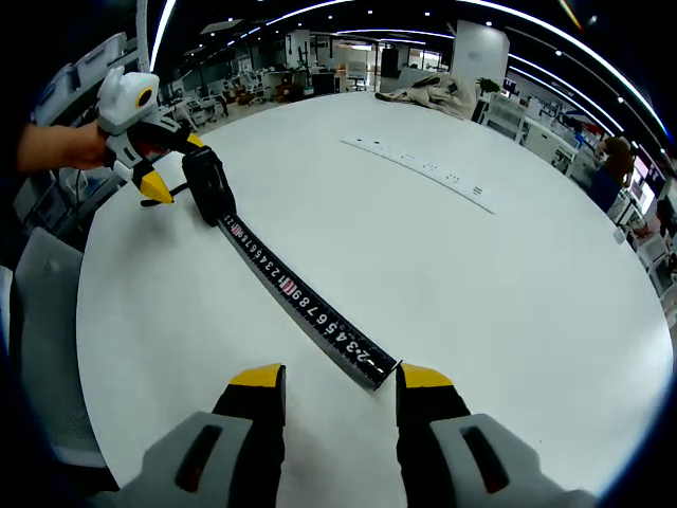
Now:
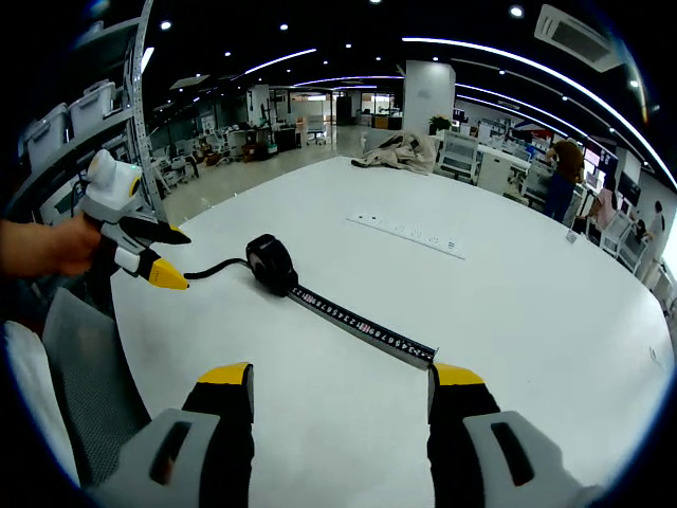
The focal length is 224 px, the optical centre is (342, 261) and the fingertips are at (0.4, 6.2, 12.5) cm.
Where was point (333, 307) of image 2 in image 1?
[258, 246]
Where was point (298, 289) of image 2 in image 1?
[231, 217]
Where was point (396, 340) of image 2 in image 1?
[330, 321]
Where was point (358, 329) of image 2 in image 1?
[277, 287]
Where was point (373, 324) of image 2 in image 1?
[302, 284]
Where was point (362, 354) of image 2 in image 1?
[280, 320]
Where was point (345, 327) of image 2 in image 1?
[262, 279]
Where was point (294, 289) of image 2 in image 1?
[227, 217]
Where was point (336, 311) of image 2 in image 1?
[260, 253]
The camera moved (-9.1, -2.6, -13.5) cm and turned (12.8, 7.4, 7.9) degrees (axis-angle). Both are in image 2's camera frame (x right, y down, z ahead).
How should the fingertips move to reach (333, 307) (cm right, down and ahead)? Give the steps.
Match in image 1: (258, 246)
Lens distortion: small
Corrected for the turn = (258, 246) rotated by (-12.8, -7.4, -7.9) degrees = (224, 312)
Disparity in x = 224 - 333 = -109 px
Pixels from centre = 224 - 342 = -118 px
Depth = (focal length * move right - pixels from centre * move ahead) / disparity = (224 * (-9.1) - (-118) * (-13.5)) / (-109) = (-2038.4 - 1593) / (-109) = -3631.4 / (-109) = 33.3 cm
Right of the camera = (x - centre x) * depth / focal length = (333 - 342) * 33.3 / 224 = -1.3 cm
Down from the camera = (y - centre y) * depth / focal length = (307 - 261) * 33.3 / 224 = 6.8 cm
From the fingertips = (right, down, depth) - fingertips = (-1.3, 6.8, 33.3) - (0.4, 6.2, 12.5) = (-1.7, 0.6, 20.8) cm
Is that point where the fingertips would close? no
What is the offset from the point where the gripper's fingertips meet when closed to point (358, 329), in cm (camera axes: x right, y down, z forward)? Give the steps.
Match in image 1: (277, 287)
Lens distortion: small
Corrected for the turn = (277, 287) rotated by (-12.8, -7.4, -7.9) degrees = (248, 355)
Disparity in x = 248 - 358 = -110 px
Pixels from centre = 248 - 342 = -94 px
Depth = (focal length * move right - pixels from centre * move ahead) / disparity = (224 * (-9.1) - (-94) * (-13.5)) / (-110) = (-2038.4 - 1269) / (-110) = -3307.4 / (-110) = 30.1 cm
Right of the camera ~ 2.2 cm
Down from the camera ~ 9.5 cm
From the fingertips = (right, down, depth) - fingertips = (2.2, 9.5, 30.1) - (0.4, 6.2, 12.5) = (1.8, 3.3, 17.6) cm
Is that point where the fingertips would close? no
